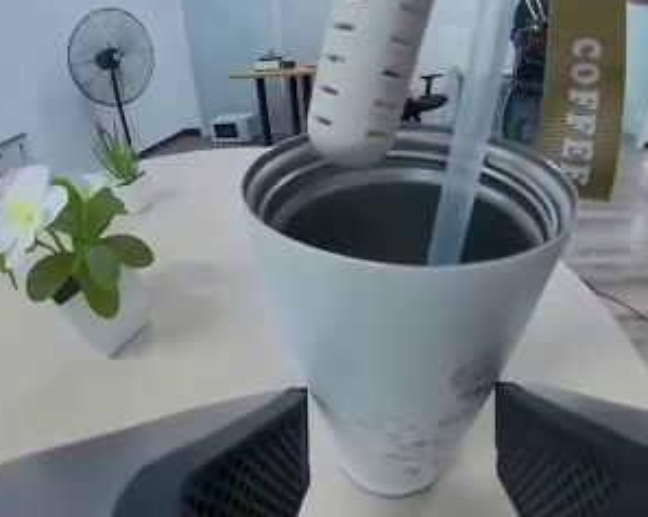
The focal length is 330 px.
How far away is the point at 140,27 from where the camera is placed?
224.0cm

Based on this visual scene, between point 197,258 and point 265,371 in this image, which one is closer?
point 265,371

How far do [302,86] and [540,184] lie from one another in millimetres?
3015

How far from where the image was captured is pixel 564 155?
0.084 metres

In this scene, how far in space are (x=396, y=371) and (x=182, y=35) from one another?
4262mm

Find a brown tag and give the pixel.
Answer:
(583, 64)

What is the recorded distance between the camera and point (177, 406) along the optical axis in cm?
21.7

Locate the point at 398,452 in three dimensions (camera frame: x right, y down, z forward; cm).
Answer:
(2.3, 6.7, 10.3)

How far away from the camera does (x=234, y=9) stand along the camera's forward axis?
287.6 cm

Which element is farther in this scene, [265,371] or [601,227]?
[601,227]

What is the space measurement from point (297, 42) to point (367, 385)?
3.594 m

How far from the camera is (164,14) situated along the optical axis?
2.868m

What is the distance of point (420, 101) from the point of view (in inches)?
100.52

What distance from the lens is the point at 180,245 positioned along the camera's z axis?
38.2 cm

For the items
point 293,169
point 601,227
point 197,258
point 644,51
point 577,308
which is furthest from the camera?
point 644,51

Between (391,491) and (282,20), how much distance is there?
3.673 meters

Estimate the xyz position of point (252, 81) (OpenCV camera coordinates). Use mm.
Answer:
(-820, -1835, 3256)

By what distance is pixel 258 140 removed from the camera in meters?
3.242
